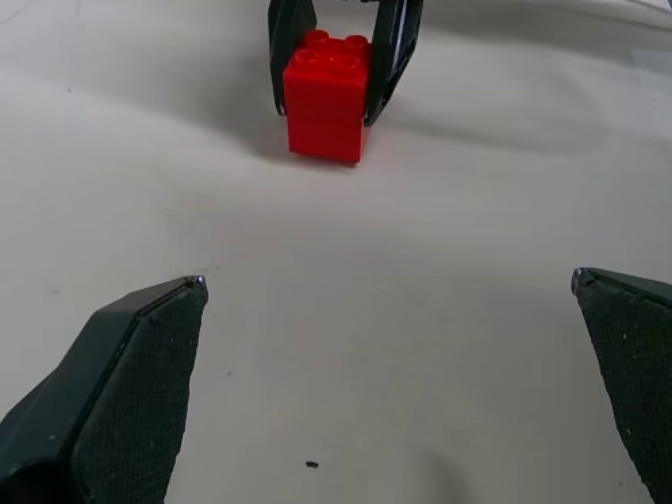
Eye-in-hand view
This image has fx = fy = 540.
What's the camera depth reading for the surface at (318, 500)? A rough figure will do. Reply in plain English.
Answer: It's about 13 cm away.
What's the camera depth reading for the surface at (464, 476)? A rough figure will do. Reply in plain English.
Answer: It's about 14 cm away.
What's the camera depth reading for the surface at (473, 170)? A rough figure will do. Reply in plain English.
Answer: It's about 22 cm away.
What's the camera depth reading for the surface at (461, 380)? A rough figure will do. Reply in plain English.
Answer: It's about 15 cm away.
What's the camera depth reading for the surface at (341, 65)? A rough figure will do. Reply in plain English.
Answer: It's about 20 cm away.
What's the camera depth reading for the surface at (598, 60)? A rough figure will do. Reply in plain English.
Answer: It's about 30 cm away.
